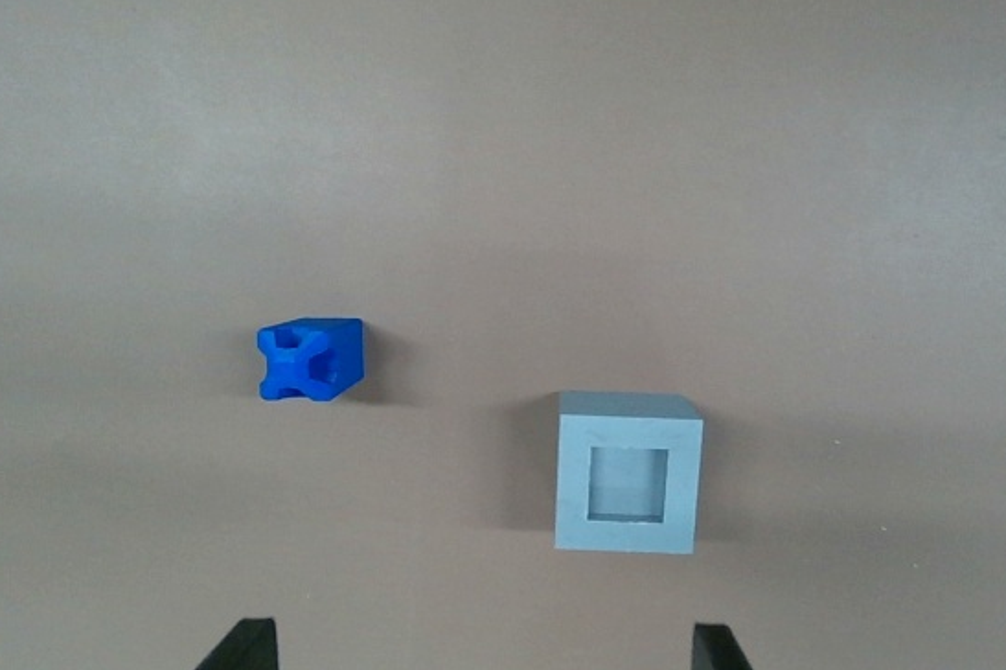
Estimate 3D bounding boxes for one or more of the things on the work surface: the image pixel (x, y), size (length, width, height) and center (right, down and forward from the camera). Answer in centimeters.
1. blue plastic block: [317, 359], [4.9, 4.7, 9.2], [-12.4, 1.2, 48.2] cm
2. blue plastic block: [628, 464], [9.6, 9.0, 8.0], [8.2, 8.9, 48.4] cm

